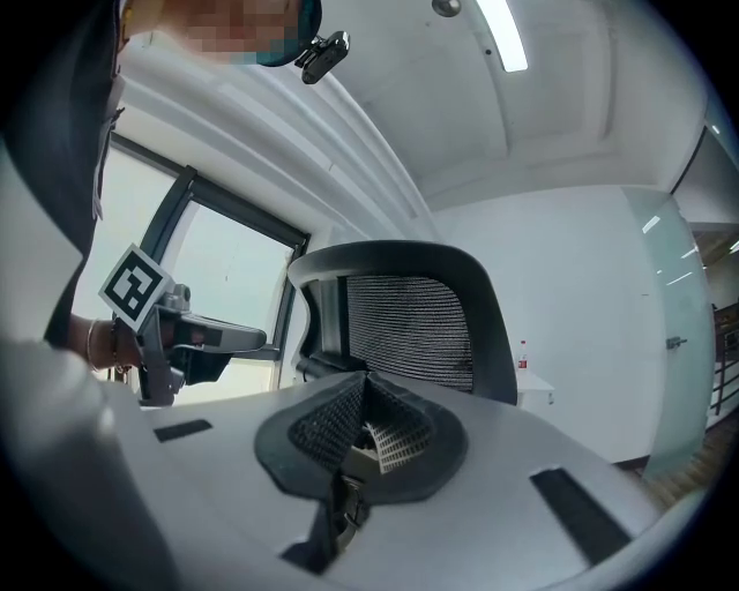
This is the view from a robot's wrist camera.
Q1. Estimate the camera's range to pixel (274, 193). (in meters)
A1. I'd say 0.861 meters.

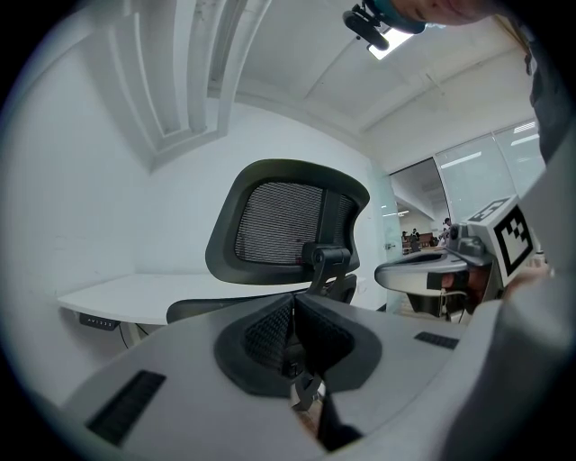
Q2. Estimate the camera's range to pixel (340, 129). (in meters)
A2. I'd say 2.031 meters.

